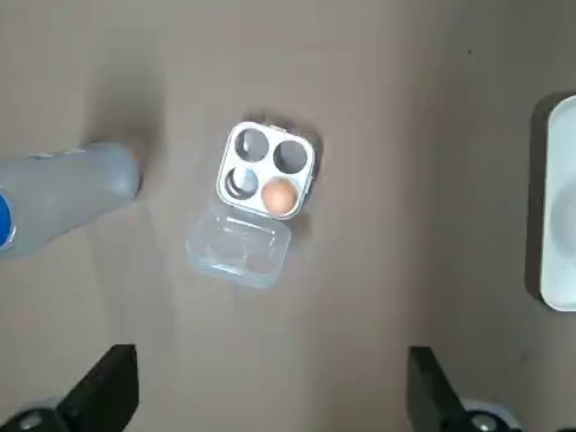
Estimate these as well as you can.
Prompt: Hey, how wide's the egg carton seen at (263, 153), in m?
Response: approx. 0.108 m

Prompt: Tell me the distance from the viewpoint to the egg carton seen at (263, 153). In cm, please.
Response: approx. 55.1 cm

